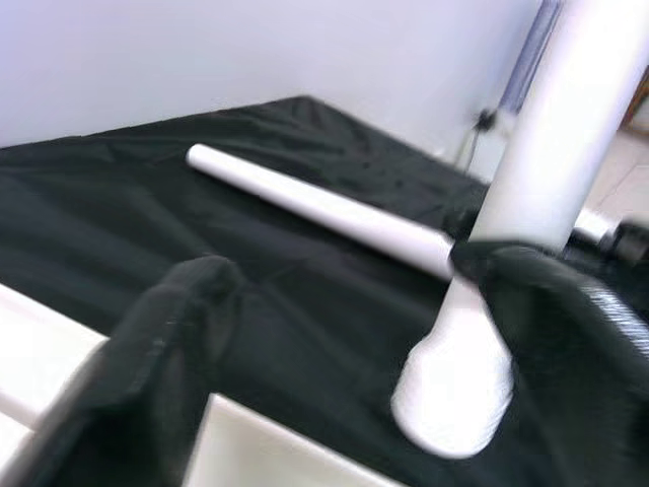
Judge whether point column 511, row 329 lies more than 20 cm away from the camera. nope
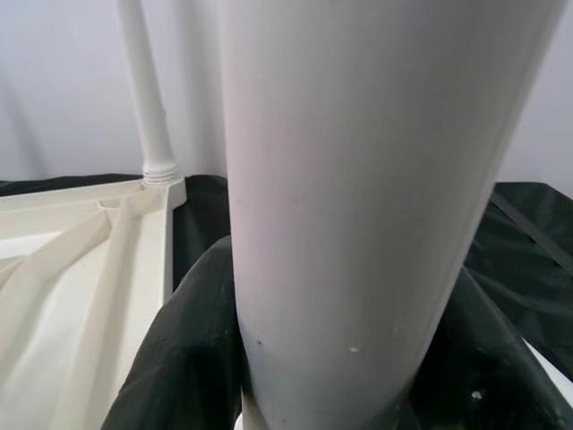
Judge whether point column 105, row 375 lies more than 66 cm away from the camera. nope
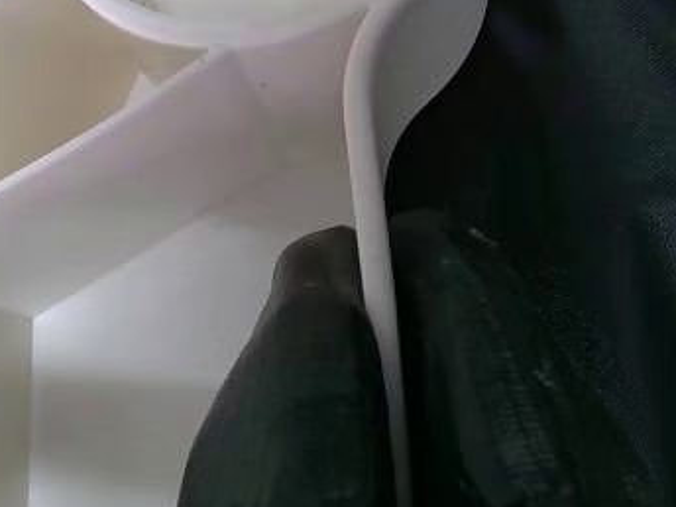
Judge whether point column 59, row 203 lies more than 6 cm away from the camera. yep
